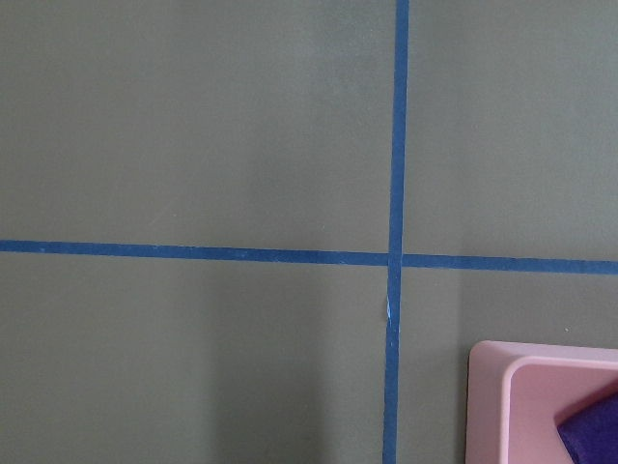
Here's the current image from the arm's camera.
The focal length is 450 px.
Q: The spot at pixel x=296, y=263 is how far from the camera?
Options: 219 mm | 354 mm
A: 354 mm
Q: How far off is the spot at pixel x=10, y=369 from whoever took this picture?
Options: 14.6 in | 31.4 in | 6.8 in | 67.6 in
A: 14.6 in
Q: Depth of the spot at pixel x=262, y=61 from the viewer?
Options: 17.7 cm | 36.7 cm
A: 36.7 cm
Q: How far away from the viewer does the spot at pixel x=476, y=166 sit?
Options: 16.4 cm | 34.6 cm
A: 34.6 cm
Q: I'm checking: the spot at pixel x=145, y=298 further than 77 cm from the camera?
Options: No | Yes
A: No
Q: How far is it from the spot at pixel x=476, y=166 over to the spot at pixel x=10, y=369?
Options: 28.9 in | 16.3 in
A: 16.3 in
